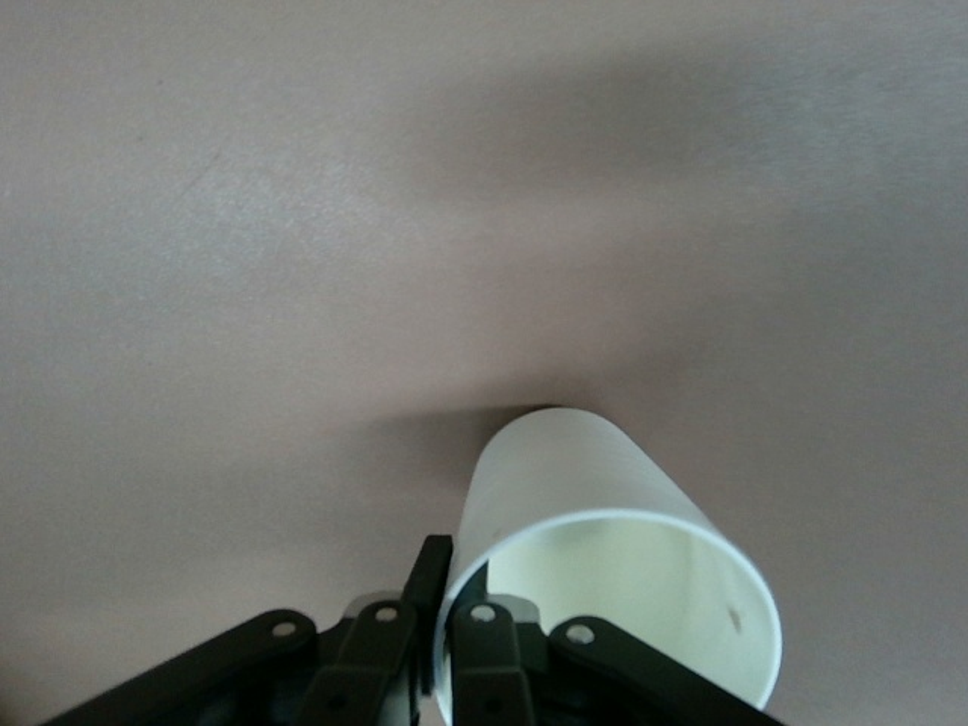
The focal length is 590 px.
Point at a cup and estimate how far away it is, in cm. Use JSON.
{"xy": [586, 563], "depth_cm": 20.0}
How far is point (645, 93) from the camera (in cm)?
16.5
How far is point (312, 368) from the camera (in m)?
0.191
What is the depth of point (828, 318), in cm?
18.3
